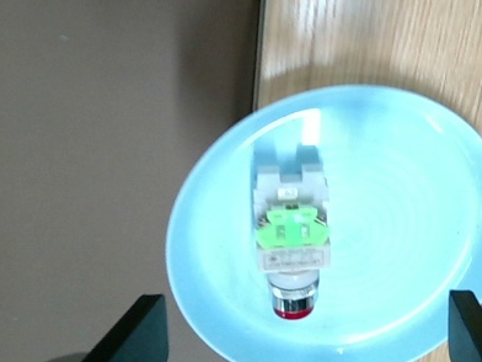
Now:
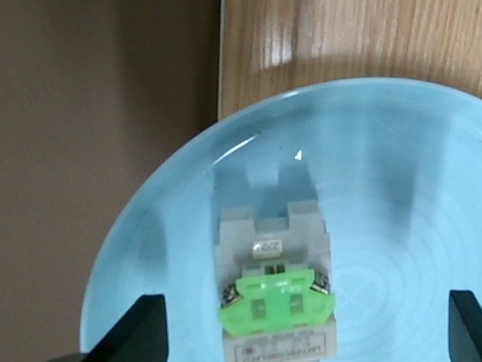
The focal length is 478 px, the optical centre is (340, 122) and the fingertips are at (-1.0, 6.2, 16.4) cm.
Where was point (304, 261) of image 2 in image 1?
[311, 203]
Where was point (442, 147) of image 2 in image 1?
[412, 133]
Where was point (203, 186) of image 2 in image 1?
[246, 152]
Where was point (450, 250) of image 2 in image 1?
[417, 205]
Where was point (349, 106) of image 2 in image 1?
[347, 102]
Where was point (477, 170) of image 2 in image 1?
[438, 151]
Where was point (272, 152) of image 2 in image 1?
[292, 131]
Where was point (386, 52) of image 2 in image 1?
[374, 65]
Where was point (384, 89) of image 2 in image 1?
[369, 92]
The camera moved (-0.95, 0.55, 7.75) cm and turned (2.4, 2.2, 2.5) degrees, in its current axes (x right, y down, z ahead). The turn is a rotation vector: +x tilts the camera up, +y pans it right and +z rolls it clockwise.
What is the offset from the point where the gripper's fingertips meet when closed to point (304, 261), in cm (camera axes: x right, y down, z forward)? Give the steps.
Match in image 1: (311, 203)
Lens distortion: small
Corrected for the turn = (311, 203) rotated by (-2.4, -2.2, -2.5) degrees = (296, 226)
Parallax in y = 226 - 261 = -35 px
Pixels from centre = 226 - 122 = 104 px
Depth = (focal length * move down - pixels from centre * move ahead) / parallax = (478 * 0.55 - 104 * 7.75) / (-35) = (262.9 - 806) / (-35) = -543.1 / (-35) = 15.5 cm
Right of the camera = (x - centre x) * depth / focal length = (304 - 340) * 15.5 / 478 = -1.2 cm
Down from the camera = (y - centre y) * depth / focal length = (261 - 122) * 15.5 / 478 = 4.5 cm
Offset = (right, down, depth) - fingertips = (-1.2, 4.5, 15.5) - (-1.0, 6.2, 16.4) = (-0.2, -1.7, -0.9) cm
Is that point where the fingertips would close? maybe
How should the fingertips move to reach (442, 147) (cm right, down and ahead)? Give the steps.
Match in image 1: (412, 133)
Lens distortion: small
Corrected for the turn = (412, 133) rotated by (-2.4, -2.2, -2.5) degrees = (394, 150)
Parallax in x = 394 - 442 = -48 px
Pixels from centre = 394 - 340 = 54 px
Depth = (focal length * move right - pixels from centre * move ahead) / parallax = (478 * (-0.95) - 54 * 7.75) / (-48) = (-454.1 - 418.5) / (-48) = -872.6 / (-48) = 18.2 cm
Right of the camera = (x - centre x) * depth / focal length = (442 - 340) * 18.2 / 478 = 3.9 cm
Down from the camera = (y - centre y) * depth / focal length = (147 - 122) * 18.2 / 478 = 1.0 cm
Offset = (right, down, depth) - fingertips = (3.9, 1.0, 18.2) - (-1.0, 6.2, 16.4) = (4.9, -5.2, 1.8) cm
Is that point where the fingertips would close? no
